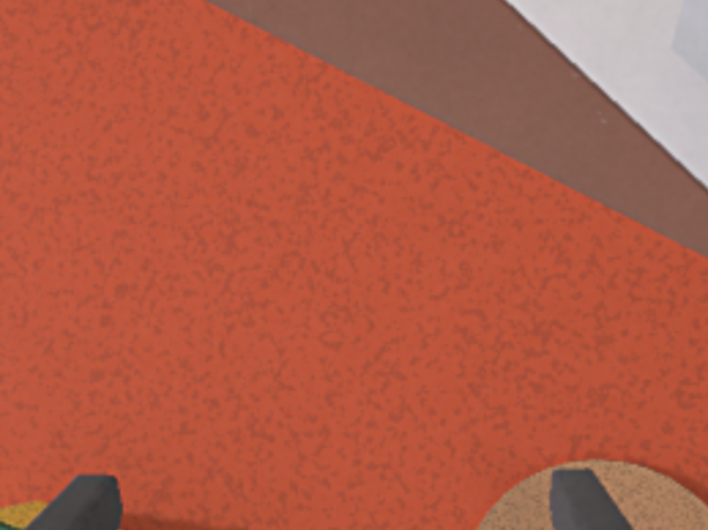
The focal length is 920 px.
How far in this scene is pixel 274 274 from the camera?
30.5cm

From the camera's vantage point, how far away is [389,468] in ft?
0.943

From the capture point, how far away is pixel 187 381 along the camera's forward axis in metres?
0.308

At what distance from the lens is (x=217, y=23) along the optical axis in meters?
0.322

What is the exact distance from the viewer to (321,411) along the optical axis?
29.5 cm

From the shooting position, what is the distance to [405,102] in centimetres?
30.3

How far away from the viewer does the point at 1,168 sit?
1.098 ft

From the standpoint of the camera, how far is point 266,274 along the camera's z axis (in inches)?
12.04

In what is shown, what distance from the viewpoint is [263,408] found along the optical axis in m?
0.300
